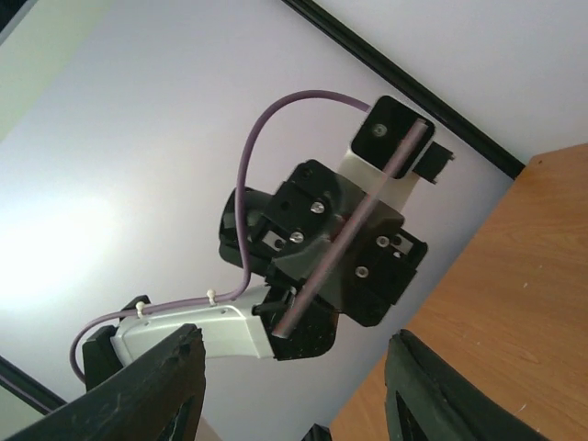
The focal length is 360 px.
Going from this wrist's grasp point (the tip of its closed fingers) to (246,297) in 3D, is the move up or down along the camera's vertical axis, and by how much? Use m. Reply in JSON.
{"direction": "down", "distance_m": 0.046}

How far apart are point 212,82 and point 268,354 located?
65.5cm

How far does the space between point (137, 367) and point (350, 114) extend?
2.611 feet

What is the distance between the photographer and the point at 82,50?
0.794 meters

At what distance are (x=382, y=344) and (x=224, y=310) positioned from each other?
565 mm

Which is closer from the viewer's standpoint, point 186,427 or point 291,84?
point 186,427

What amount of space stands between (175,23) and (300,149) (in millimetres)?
398

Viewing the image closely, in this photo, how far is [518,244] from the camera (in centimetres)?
59.2

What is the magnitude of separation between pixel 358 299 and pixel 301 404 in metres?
0.694

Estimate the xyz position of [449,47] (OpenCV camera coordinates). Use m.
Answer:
(0.279, -0.307, 0.637)

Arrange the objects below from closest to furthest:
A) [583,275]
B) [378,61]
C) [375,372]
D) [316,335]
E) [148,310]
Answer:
[316,335], [148,310], [583,275], [375,372], [378,61]

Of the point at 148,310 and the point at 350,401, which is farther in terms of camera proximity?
the point at 350,401

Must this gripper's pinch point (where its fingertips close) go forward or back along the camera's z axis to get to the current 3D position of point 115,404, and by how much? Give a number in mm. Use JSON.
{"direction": "back", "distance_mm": 41}

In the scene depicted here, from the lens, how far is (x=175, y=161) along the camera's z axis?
80.0 cm

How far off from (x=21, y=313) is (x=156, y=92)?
0.577 m

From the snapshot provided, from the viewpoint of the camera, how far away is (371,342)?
817mm

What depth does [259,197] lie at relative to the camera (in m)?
0.310

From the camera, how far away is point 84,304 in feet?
2.603

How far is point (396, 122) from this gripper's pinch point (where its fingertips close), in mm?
165

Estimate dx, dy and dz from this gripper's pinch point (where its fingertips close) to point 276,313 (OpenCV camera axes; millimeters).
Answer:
(-17, 51, 222)

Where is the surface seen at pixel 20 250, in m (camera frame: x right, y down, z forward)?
(-0.606, 0.070, 0.788)

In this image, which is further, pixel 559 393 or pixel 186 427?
pixel 559 393

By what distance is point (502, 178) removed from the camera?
2.680 ft

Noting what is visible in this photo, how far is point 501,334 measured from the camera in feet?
1.613

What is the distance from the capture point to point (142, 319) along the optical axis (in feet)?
1.281

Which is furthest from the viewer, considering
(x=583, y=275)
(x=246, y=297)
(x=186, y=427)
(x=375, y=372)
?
(x=375, y=372)

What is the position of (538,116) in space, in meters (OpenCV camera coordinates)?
(0.439, -0.184, 0.637)
